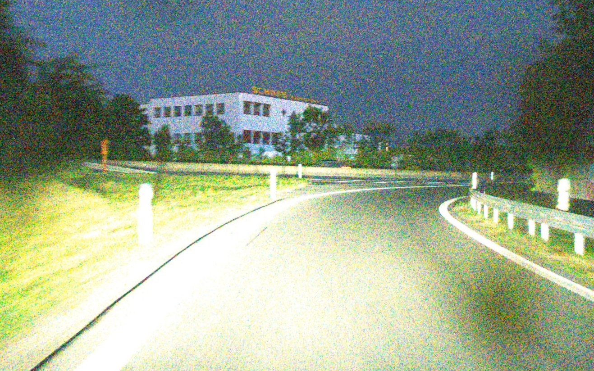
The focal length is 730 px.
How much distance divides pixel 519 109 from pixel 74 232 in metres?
13.9

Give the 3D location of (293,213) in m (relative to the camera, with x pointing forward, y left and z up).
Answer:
(20.20, 0.11, -0.72)

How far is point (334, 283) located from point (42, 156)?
12314mm

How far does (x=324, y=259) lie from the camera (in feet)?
36.7

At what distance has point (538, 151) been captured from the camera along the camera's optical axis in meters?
22.1

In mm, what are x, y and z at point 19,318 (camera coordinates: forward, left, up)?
(6829, 2566, -1170)

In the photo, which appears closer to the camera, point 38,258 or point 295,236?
point 38,258

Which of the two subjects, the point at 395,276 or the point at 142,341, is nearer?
the point at 142,341

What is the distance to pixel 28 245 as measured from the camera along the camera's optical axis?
39.6 feet

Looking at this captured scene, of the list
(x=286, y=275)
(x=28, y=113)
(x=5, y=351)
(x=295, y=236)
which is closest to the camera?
(x=5, y=351)

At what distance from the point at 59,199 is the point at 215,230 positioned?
450 centimetres

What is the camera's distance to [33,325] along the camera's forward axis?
21.5 feet

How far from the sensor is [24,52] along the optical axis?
53.1 feet

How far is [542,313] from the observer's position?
771 cm

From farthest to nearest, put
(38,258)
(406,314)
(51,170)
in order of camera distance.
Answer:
(51,170) → (38,258) → (406,314)

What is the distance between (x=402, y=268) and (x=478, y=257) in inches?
89.7

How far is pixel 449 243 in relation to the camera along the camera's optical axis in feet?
46.8

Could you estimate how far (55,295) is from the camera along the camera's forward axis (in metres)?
7.84

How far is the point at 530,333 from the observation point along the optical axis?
22.0 feet

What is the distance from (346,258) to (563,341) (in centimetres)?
528

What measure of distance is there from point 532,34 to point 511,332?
151 feet

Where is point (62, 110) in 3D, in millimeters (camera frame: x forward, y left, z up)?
(18869, 6052, 1841)

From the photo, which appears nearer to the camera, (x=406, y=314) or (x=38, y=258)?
(x=406, y=314)
